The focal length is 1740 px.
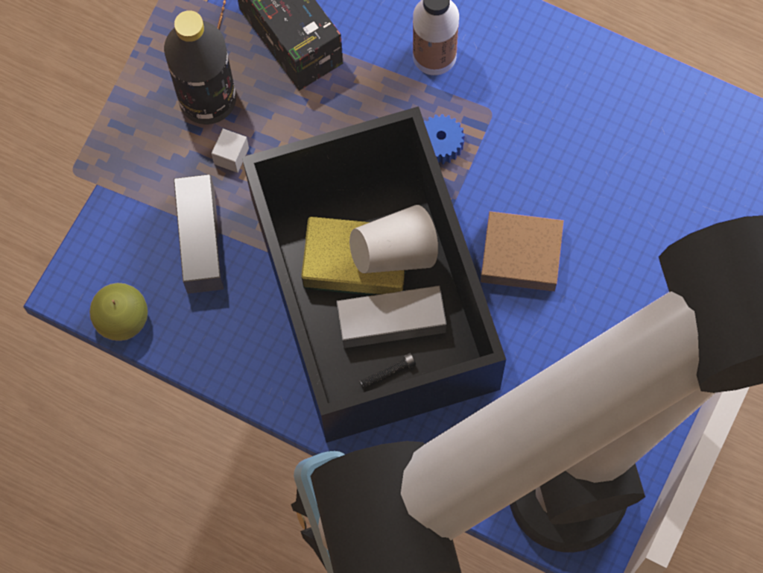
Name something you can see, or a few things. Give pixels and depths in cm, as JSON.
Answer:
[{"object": "cup", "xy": [396, 242], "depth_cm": 185.8}, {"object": "box", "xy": [521, 251], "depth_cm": 193.6}]

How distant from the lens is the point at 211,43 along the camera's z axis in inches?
74.17

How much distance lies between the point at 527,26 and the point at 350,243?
37.1 centimetres

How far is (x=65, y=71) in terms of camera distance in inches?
117.88

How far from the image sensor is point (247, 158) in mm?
1875

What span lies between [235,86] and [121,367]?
0.904 m

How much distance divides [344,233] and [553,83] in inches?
12.48

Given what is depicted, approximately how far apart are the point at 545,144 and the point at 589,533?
1.512 feet

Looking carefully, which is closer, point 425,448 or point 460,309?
point 425,448

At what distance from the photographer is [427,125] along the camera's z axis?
199.1cm

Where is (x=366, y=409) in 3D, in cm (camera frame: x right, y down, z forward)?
(-1.6, 12.9, 181.8)

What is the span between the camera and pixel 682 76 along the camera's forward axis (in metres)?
2.032

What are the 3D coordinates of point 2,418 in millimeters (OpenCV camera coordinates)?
(-609, 213, 2798)

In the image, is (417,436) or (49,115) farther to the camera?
(49,115)

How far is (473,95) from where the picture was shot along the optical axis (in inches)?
79.83

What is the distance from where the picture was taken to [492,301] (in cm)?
194.7

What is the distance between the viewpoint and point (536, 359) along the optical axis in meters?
1.925

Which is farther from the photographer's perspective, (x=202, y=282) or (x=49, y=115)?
(x=49, y=115)
